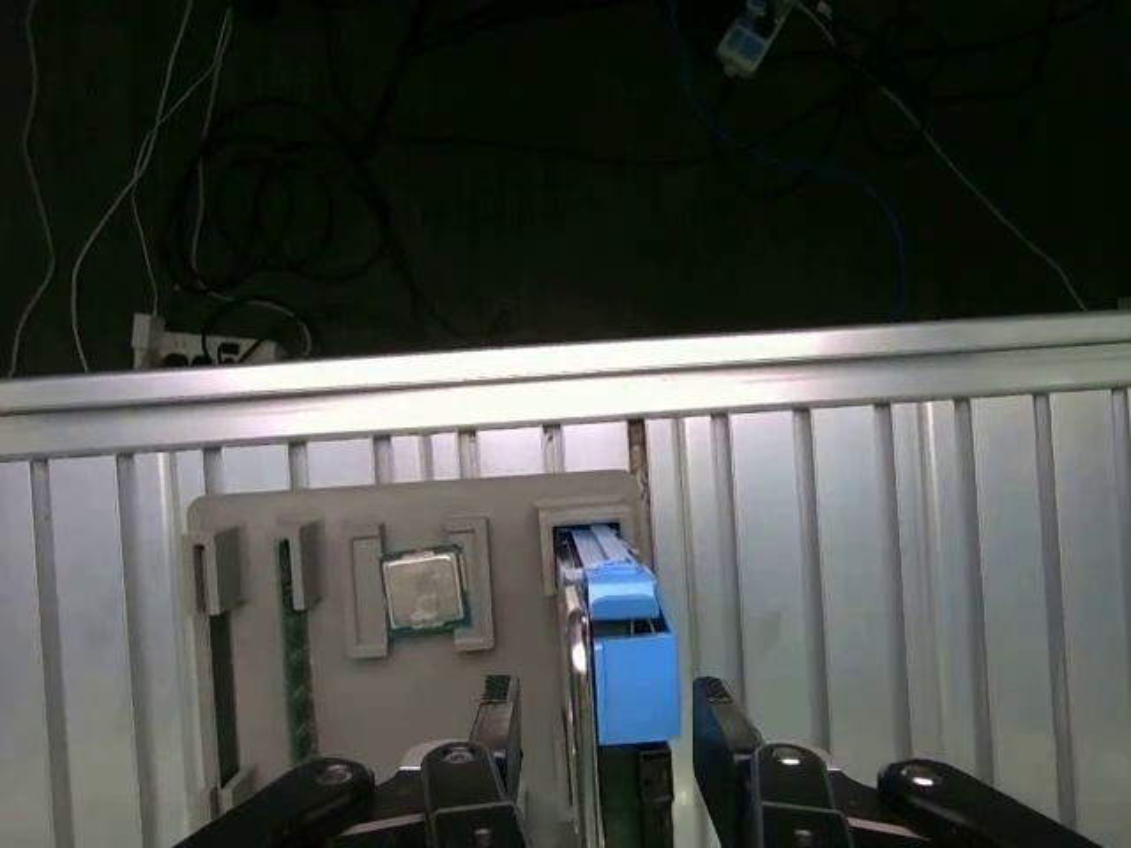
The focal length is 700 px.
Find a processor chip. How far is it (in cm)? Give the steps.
Pixel: (421, 578)
Opposite edges: (420, 551), (427, 629)
Span in pixels = √((427 - 420)² + (629 - 551)²) = 78 px
Physical span ≈ 3.5 cm
Depth = focal length · physical span / span in pixels = 700 · 3.5 / 78 = 31.4 cm
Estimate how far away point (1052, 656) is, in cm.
33.9
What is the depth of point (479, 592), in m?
0.31
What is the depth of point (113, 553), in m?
0.32
